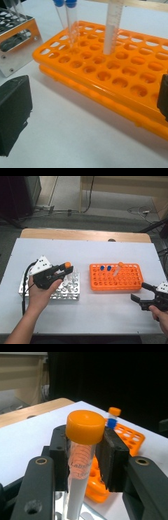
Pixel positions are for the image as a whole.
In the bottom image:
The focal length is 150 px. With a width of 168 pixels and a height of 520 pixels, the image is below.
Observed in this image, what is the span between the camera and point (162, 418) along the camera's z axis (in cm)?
106.4

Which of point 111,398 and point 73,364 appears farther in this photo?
point 73,364

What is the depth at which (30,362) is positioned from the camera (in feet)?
5.27

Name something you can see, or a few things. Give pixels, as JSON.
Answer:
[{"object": "tube", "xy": [84, 426]}]

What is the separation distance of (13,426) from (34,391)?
1577 mm

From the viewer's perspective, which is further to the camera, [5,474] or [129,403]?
[129,403]

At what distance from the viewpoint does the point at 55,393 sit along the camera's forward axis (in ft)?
4.88

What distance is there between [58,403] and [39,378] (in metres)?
1.29

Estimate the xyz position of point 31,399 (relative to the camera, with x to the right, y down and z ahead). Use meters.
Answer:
(-0.682, -0.480, 1.916)

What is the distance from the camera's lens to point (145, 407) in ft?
3.65

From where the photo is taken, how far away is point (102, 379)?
1.25 meters

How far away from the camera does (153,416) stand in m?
1.10

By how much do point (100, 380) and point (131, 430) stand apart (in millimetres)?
956

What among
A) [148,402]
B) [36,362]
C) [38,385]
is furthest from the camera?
[38,385]

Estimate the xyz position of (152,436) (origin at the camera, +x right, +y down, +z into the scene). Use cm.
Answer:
(22.0, 0.1, 52.3)

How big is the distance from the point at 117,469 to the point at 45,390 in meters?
1.90

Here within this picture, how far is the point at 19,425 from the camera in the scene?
1.386 feet

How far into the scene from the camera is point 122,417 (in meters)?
1.24
